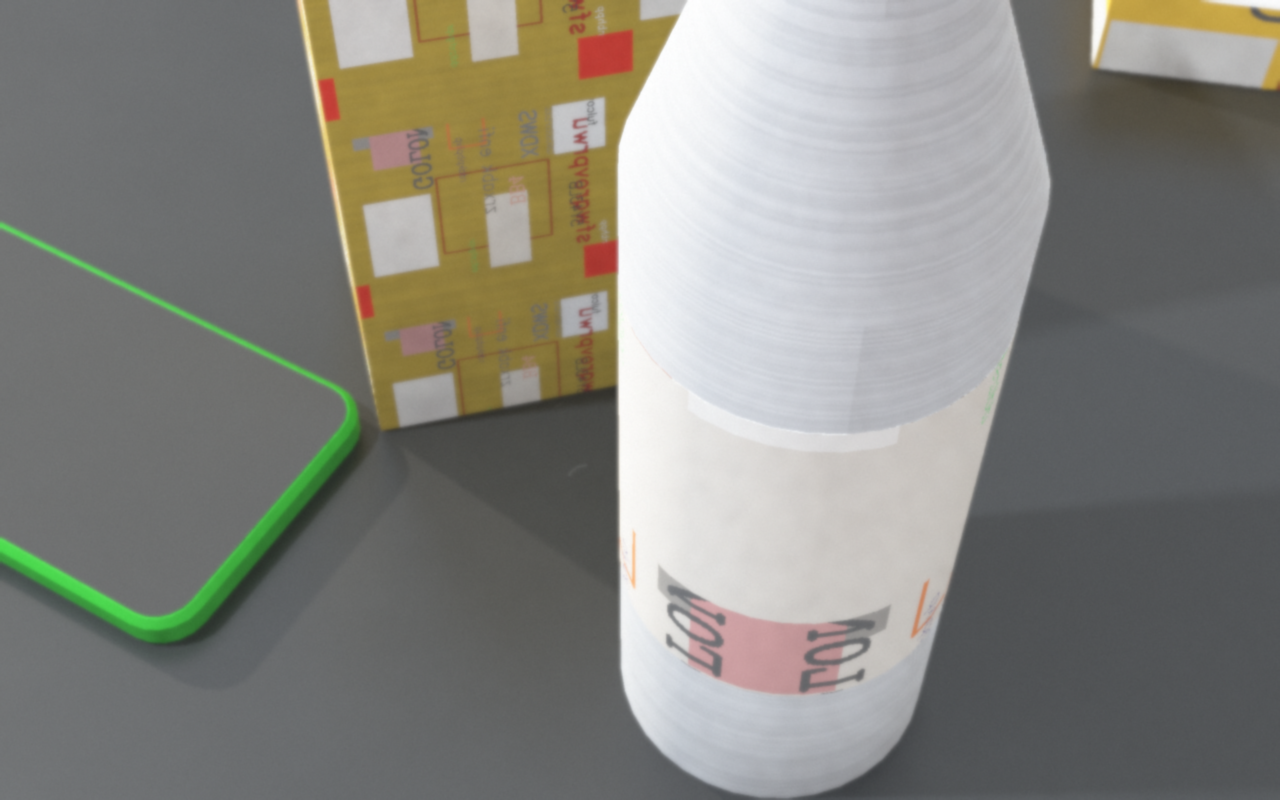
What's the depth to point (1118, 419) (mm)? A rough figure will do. 393
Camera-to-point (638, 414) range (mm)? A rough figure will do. 270
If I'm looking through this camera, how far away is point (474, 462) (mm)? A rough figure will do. 385
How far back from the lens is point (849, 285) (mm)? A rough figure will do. 224
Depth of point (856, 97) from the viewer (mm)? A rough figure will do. 211
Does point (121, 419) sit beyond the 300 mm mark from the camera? Yes.
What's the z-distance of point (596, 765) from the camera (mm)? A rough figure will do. 340
